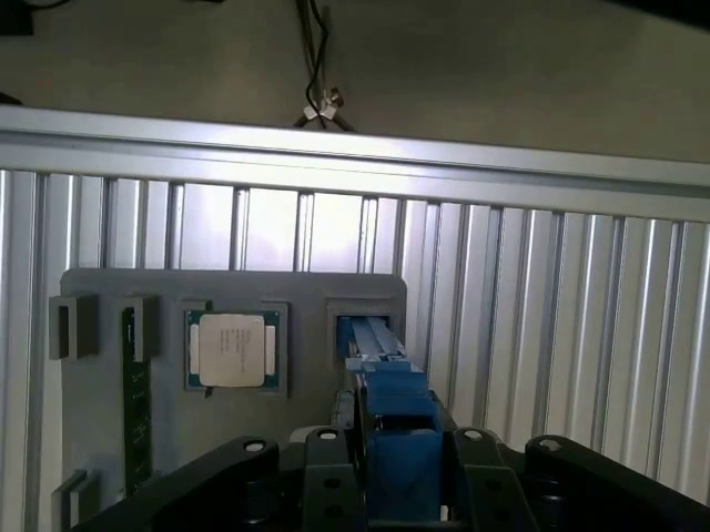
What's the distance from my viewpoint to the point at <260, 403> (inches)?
10.5
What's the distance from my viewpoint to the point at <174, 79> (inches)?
41.8
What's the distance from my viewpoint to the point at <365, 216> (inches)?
10.8
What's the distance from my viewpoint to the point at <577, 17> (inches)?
44.1
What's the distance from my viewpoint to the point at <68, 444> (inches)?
10.3
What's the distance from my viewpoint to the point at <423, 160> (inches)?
10.8
